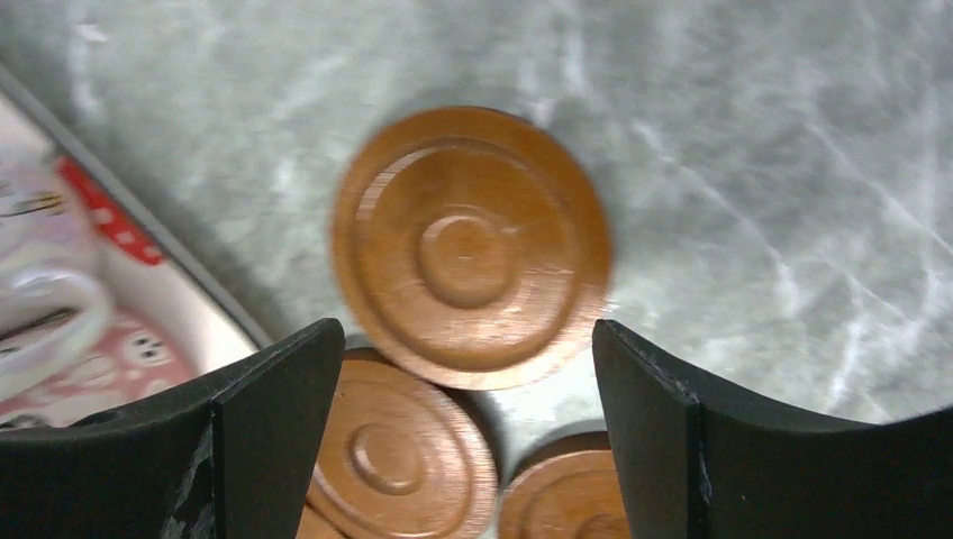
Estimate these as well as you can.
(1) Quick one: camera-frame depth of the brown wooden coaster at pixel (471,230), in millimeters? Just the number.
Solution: 180
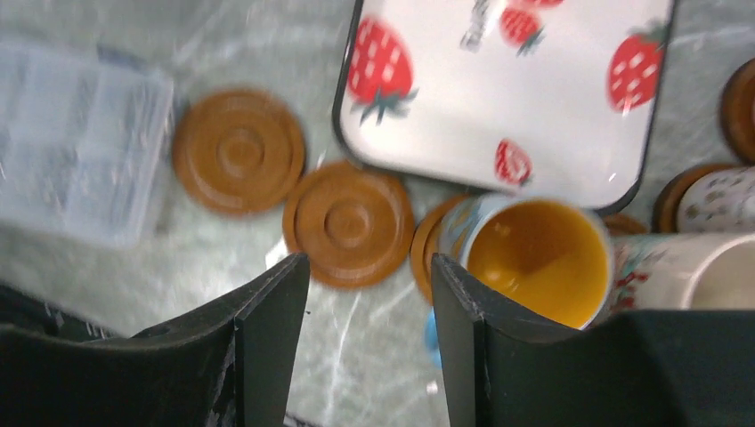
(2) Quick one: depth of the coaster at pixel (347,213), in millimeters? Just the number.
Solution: 327
